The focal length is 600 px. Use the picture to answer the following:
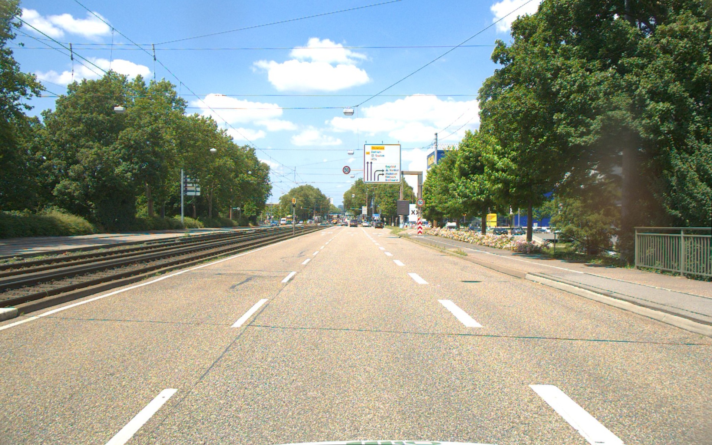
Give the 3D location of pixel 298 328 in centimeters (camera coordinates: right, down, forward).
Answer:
(-84, 138, 792)

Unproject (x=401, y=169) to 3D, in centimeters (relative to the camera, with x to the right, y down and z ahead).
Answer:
(367, -438, 5600)

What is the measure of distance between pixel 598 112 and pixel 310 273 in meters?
9.66

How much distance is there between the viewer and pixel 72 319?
8.27 metres

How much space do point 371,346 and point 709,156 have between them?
12.1 m

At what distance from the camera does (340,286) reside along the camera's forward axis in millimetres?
12833

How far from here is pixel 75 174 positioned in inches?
2021

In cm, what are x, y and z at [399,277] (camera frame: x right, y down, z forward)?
(95, 141, 1519)

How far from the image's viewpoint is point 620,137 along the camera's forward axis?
20052 mm

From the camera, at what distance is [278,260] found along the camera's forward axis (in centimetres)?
2054

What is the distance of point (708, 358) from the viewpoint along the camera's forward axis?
649 centimetres

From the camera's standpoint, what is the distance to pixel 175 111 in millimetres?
66625

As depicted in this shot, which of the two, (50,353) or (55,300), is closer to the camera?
(50,353)

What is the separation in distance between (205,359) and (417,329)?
2932mm

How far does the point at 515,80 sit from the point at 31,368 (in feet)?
74.2

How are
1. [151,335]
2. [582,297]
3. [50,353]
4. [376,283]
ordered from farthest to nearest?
1. [376,283]
2. [582,297]
3. [151,335]
4. [50,353]

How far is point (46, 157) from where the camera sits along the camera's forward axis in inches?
1992

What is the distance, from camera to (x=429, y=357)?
6419 millimetres

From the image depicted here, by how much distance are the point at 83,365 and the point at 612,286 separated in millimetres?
9189

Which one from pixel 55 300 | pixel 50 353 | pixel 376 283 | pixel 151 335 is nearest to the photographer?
pixel 50 353

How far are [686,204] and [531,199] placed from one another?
16683 mm

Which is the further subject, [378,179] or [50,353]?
[378,179]

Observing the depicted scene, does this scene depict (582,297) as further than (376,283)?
No
